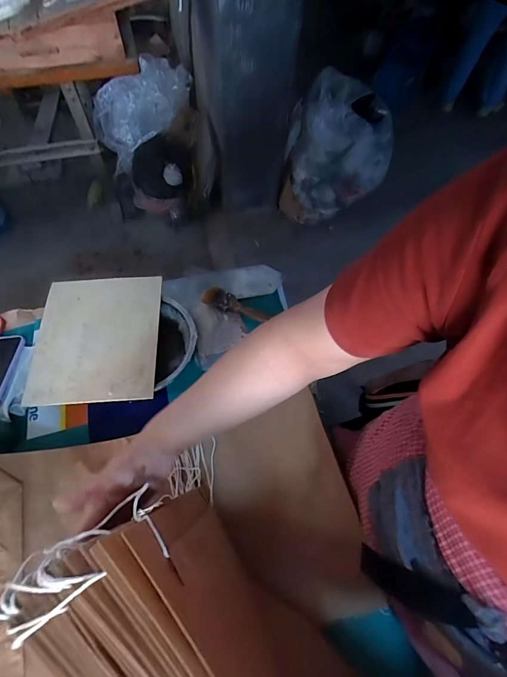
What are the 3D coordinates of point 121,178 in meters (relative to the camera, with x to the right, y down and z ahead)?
(-0.707, -0.858, 1.953)

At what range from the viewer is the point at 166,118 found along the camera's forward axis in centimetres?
197.7

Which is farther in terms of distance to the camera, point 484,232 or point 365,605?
point 365,605

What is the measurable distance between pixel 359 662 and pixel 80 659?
49.0cm

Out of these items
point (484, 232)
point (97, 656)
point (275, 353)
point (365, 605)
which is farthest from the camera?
point (365, 605)

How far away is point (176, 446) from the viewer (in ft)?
1.337

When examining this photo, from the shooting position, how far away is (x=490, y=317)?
215 mm

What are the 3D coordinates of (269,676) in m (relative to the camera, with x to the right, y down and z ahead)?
(0.024, 0.506, 0.544)

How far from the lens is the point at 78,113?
1.700 metres

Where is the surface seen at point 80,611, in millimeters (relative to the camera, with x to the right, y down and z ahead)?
(-126, 199, 265)

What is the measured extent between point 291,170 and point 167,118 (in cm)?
84.1

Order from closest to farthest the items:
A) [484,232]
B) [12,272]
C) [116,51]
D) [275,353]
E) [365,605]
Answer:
[484,232] → [275,353] → [365,605] → [116,51] → [12,272]

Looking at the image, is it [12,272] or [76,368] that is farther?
[12,272]

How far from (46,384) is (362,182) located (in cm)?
146.0

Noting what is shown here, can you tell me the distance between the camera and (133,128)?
1907 millimetres

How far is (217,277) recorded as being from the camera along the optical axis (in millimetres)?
891

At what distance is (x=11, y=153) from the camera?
5.392 ft

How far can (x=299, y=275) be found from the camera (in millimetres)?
1633

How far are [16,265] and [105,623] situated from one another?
1873 millimetres

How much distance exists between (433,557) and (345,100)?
169.6 cm

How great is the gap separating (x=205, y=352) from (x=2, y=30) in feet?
4.515

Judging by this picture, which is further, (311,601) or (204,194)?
(204,194)

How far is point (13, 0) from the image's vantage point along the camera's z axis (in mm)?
1263
